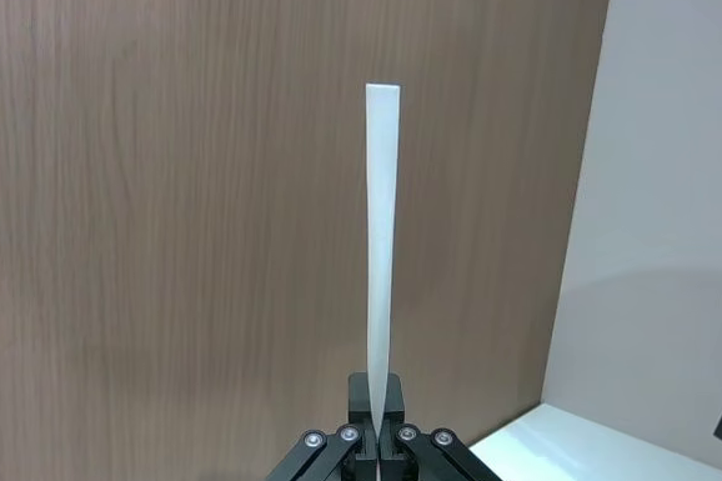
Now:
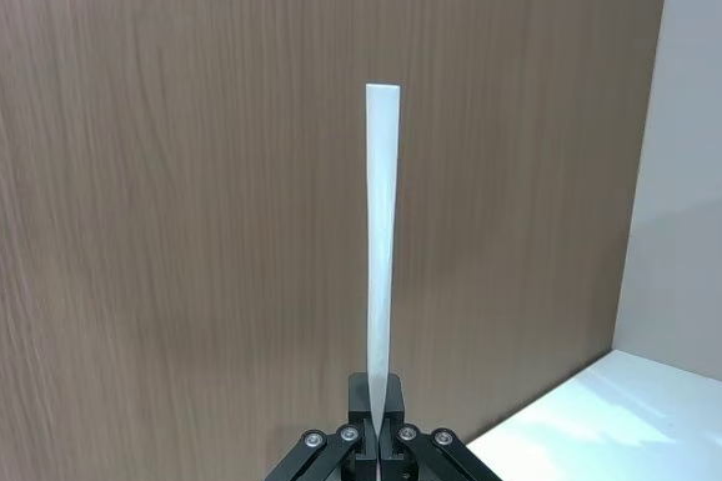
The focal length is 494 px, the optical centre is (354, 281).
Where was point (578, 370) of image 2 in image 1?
[508, 421]
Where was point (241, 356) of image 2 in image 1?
[184, 388]
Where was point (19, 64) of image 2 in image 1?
out of view
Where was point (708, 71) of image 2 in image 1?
[627, 157]
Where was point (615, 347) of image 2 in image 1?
[543, 401]
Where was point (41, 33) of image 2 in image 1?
[24, 70]
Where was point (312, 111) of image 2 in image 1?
[272, 162]
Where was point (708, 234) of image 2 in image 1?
[627, 300]
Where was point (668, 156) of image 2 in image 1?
[594, 228]
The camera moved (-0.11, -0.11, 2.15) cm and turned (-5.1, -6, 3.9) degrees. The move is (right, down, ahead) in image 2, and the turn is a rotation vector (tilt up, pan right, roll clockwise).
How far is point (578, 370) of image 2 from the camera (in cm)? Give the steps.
Same point in image 1: (508, 421)
Lens distortion: small
Without the rotation = (508, 421) rotated by (5.1, 6, -3.9) degrees = (571, 366)
Shift in x = 571 - 578 = -7 px, too small to triangulate
Depth ≈ 70.0 cm
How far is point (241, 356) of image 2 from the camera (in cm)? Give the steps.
Same point in image 1: (184, 388)
Lens distortion: small
Without the rotation = (184, 388) rotated by (5.1, 6, -3.9) degrees = (248, 349)
Shift in x = 248 - 241 = 7 px, too small to triangulate
Depth ≈ 31.8 cm
